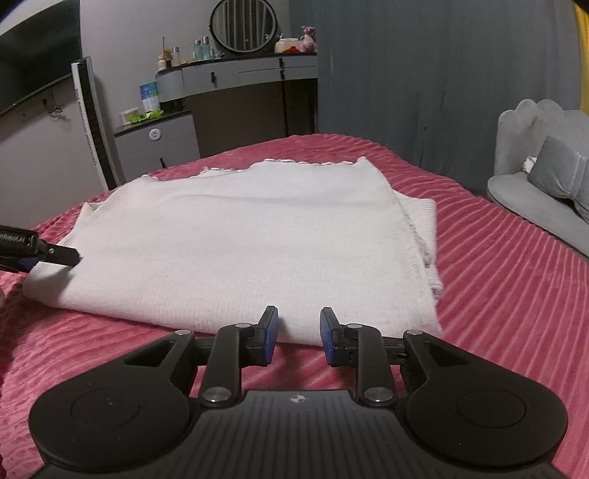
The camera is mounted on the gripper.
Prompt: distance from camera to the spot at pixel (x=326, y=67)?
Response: Along the camera's viewing axis, the spot at pixel (x=326, y=67) is 124.8cm out.

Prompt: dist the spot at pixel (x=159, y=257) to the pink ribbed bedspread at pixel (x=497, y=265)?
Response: The distance from the spot at pixel (x=159, y=257) to the pink ribbed bedspread at pixel (x=497, y=265) is 31.4cm.

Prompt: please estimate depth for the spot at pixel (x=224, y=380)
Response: The z-distance from the camera to the spot at pixel (x=224, y=380) is 6.3cm.

